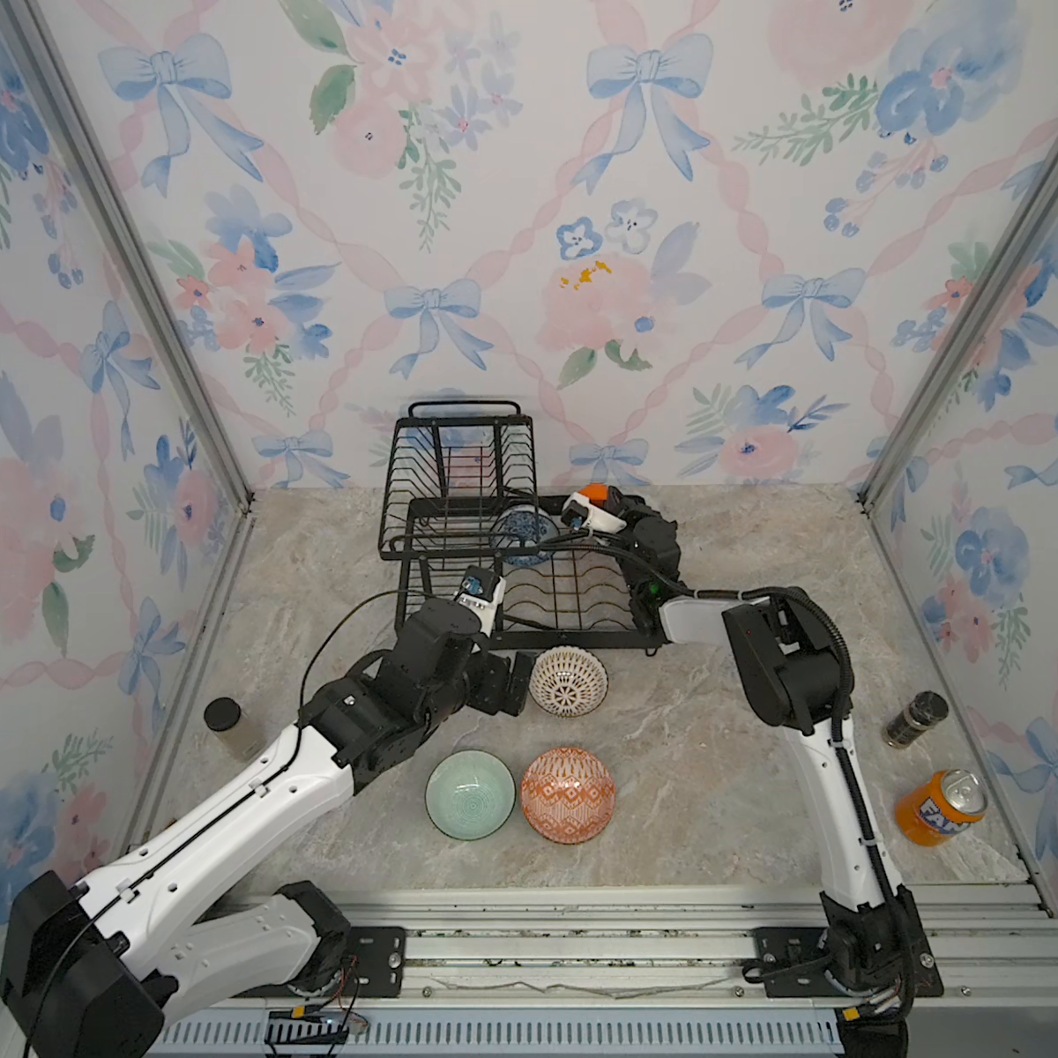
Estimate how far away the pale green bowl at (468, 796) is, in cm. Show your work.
Endpoints: (435, 828), (500, 763)
Real size ≈ 11.3 cm
Size in pixels = √((500 - 435)² + (828 - 763)²) = 92 px
Focal length ≈ 660 px
Depth = focal length · real size / size in pixels = 660 · 11.3 / 92 = 81.1 cm
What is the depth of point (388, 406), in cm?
110.8
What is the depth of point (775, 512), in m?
1.218
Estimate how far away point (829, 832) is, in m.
0.663
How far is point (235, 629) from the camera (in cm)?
104.7
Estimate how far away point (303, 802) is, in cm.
48.3
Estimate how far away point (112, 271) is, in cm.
88.6
